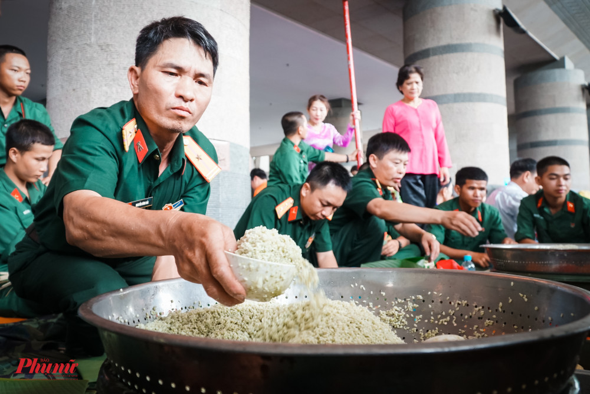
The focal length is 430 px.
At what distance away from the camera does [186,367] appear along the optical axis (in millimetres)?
486

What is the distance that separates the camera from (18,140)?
233 cm

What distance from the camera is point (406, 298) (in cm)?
104

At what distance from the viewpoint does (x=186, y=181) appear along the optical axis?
1.49 m

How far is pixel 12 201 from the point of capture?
2.24 meters

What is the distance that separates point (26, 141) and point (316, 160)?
218 centimetres

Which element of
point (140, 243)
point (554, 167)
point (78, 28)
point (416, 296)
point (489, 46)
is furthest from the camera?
point (489, 46)

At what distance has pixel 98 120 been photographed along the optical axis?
1188 millimetres

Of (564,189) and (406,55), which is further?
(406,55)

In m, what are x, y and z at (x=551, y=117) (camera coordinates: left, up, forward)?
(-5.00, 1.55, 8.34)

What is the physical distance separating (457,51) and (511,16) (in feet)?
2.36

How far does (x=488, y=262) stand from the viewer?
306cm

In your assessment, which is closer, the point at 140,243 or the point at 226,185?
the point at 140,243

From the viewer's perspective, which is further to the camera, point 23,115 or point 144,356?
point 23,115

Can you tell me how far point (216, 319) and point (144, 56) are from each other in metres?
0.76

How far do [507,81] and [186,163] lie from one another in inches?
383

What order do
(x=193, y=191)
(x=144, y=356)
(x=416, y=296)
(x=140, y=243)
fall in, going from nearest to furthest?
(x=144, y=356)
(x=140, y=243)
(x=416, y=296)
(x=193, y=191)

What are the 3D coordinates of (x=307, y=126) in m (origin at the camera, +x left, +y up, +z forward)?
(-0.11, 0.59, 3.56)

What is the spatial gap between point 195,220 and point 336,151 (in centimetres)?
756

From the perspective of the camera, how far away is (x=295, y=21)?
5.70m

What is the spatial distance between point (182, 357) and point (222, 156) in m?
2.23

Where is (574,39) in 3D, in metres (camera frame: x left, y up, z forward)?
(-5.08, 2.87, 7.78)

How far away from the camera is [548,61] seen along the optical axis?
818 cm
